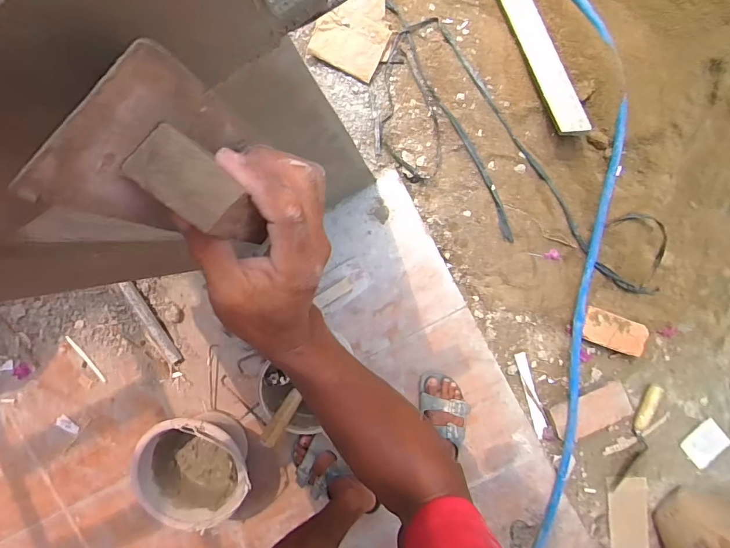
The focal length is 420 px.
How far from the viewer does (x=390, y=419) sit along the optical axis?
345 millimetres

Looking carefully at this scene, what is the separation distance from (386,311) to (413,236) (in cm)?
18.2

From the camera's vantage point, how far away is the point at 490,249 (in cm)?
93.6

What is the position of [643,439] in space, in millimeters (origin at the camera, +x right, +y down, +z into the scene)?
(641, 380, 969)

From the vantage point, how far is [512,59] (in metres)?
0.893

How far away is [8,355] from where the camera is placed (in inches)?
40.88

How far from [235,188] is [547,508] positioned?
1.054m

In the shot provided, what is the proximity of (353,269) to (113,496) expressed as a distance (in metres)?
0.836

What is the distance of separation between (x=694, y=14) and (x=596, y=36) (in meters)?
0.155

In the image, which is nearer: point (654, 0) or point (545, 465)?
point (654, 0)

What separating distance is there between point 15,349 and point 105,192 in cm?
114.1

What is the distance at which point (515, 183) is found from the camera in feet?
3.029

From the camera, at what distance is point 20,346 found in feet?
3.391

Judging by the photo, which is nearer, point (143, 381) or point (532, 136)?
point (532, 136)

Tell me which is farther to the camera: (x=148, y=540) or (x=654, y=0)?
(x=148, y=540)

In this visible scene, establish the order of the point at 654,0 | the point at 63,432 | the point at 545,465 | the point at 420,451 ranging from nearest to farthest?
the point at 420,451 → the point at 654,0 → the point at 545,465 → the point at 63,432

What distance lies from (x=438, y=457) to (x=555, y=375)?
71.4 centimetres

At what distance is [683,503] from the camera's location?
88.9 centimetres

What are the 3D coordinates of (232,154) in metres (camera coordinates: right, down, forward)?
(-0.065, -0.059, 0.207)

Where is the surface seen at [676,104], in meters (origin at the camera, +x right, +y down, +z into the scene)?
(0.567, -0.307, 0.764)

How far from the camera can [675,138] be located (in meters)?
0.849

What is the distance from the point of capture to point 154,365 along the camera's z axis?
3.344 ft

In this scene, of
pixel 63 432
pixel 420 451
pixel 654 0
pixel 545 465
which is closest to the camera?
pixel 420 451
